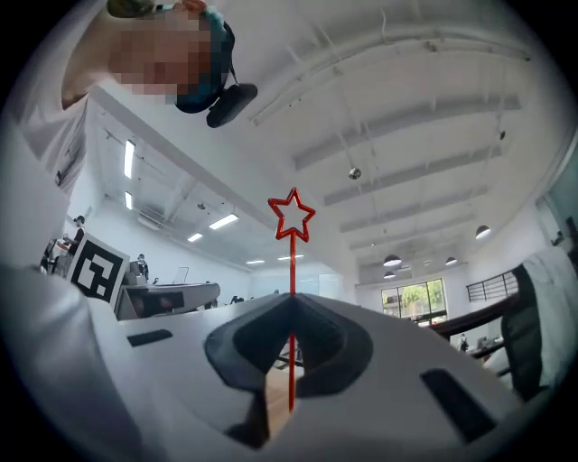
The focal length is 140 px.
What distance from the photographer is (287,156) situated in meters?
2.63

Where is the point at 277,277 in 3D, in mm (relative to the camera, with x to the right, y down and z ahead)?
(-753, 2619, 7052)

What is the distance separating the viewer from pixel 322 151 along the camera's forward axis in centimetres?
246.3

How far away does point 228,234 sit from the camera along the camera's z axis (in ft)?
20.26

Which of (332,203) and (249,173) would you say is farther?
(332,203)

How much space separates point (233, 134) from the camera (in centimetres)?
151.2

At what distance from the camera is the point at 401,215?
380.3 cm

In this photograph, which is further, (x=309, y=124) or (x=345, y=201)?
(x=345, y=201)

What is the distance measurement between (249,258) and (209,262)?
2.27 metres

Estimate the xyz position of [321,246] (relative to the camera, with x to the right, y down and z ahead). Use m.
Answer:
(0.737, 0.456, 3.371)

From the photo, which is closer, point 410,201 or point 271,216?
point 271,216

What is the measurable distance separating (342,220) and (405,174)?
8.081 ft

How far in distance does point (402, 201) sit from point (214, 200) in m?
5.92

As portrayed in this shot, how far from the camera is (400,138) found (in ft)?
6.42

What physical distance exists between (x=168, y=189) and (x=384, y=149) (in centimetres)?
603.5

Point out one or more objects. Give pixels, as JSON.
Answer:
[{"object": "stick", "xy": [293, 263]}]

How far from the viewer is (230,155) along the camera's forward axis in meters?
1.44

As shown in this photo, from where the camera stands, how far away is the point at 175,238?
5469 millimetres
